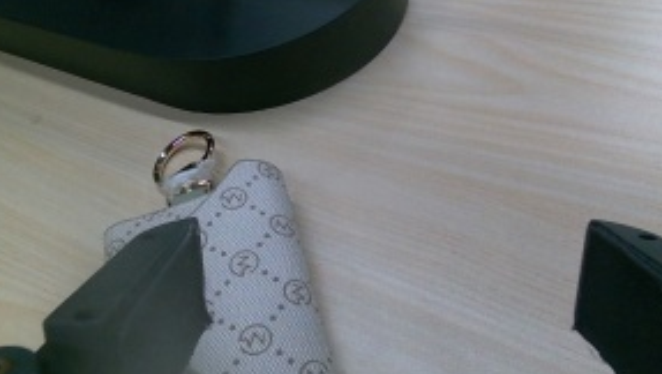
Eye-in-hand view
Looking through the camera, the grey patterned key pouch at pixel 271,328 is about 129 millimetres away.
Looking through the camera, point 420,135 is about 196 millimetres away.
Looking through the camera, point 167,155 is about 210 millimetres away.
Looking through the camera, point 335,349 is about 150 millimetres away.
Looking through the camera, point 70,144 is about 228 millimetres away.
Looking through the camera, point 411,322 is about 151 millimetres away.
